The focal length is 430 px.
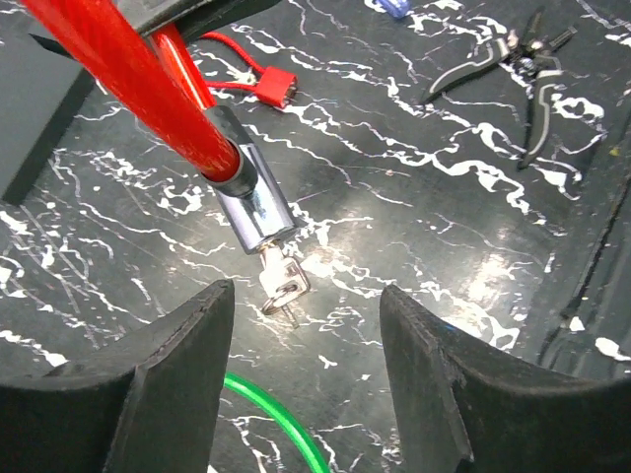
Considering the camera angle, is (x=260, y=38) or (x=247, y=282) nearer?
(x=247, y=282)

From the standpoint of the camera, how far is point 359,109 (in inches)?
16.74

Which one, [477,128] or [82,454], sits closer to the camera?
[82,454]

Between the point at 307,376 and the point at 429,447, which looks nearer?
the point at 429,447

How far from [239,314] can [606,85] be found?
417 mm

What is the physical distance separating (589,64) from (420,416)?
0.46 meters

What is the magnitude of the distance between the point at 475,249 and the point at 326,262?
5.29 inches

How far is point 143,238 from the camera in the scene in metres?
0.41

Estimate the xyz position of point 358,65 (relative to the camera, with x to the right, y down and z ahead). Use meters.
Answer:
(0.044, -0.175, 0.438)

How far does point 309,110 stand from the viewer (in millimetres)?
428

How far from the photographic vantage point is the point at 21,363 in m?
0.39

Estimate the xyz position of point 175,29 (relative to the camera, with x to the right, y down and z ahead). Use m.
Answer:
(-0.059, -0.087, 0.177)

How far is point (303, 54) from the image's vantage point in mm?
445

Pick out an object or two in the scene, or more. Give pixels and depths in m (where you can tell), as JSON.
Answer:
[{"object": "small red padlock", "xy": [272, 85], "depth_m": 0.418}, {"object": "red cable lock", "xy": [137, 84]}, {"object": "key", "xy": [282, 283]}, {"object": "black block", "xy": [1, 113], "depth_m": 0.423}, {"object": "polished chrome cylinder", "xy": [256, 206], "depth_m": 0.158}]

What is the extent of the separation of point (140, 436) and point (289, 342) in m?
0.31

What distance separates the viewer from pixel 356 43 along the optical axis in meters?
0.44

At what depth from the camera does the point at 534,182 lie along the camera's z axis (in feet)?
1.30

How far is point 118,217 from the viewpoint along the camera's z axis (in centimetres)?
41.4
